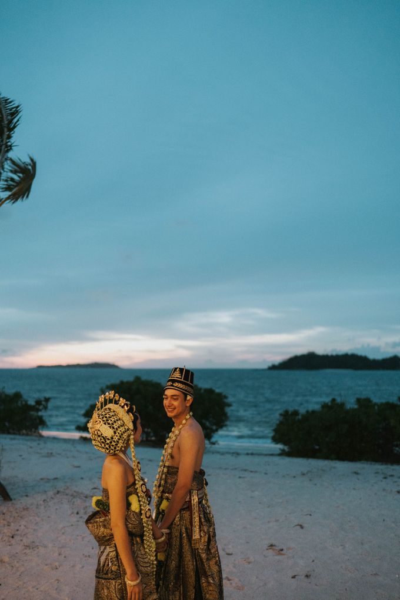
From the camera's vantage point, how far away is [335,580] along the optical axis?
5273 millimetres

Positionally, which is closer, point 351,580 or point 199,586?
point 199,586

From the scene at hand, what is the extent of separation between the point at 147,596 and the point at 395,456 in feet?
38.8

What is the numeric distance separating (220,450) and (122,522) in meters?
13.8

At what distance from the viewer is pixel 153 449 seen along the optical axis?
1499 cm

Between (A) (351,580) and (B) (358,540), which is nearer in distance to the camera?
(A) (351,580)

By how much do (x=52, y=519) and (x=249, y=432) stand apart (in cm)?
3122

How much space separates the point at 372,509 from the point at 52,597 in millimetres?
5407

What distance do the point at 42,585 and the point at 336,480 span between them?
6899mm

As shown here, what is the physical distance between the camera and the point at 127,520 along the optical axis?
2900 mm

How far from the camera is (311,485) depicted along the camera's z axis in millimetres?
9703

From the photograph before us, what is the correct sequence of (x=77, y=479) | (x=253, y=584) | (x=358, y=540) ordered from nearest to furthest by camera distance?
(x=253, y=584) → (x=358, y=540) → (x=77, y=479)

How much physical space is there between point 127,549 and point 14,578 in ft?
10.7

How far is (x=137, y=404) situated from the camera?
16.5m

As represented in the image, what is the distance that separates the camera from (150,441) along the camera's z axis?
54.9 ft

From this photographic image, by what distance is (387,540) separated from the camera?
6.46 m

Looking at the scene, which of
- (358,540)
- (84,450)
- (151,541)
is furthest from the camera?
(84,450)

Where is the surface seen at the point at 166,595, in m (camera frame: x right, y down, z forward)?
(-0.24, 2.12, 3.39)

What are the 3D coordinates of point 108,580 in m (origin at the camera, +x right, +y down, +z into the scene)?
(-0.57, 1.74, 2.93)

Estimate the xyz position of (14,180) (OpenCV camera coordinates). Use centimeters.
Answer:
(-318, -205, 814)

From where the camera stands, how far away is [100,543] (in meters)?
3.04

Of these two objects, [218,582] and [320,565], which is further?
[320,565]

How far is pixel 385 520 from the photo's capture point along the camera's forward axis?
734cm
